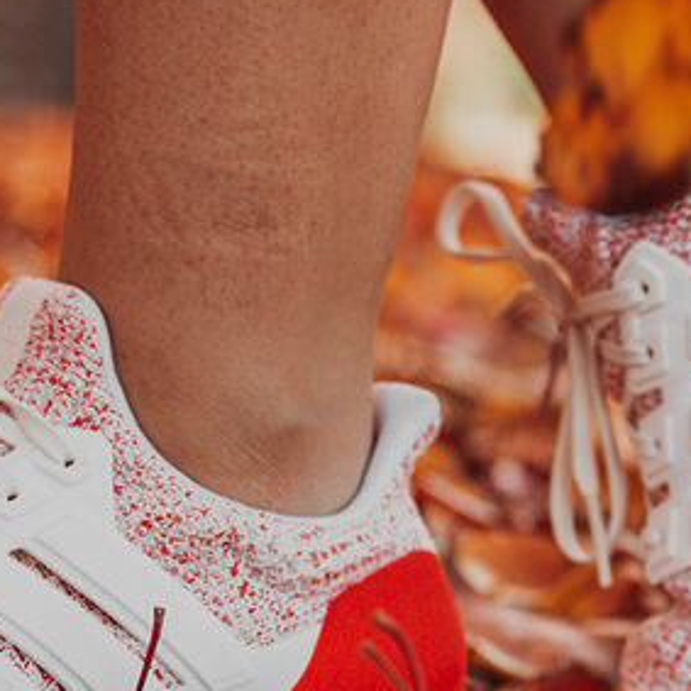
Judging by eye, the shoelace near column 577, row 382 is 25.8 inches from the camera.
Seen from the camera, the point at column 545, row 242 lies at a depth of 25.3 inches.
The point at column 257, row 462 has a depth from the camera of 21.7 inches.
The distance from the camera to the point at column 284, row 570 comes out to 21.7 inches.
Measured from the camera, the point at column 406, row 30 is 21.0 inches away.
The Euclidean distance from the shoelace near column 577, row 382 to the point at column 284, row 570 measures 5.4 inches.
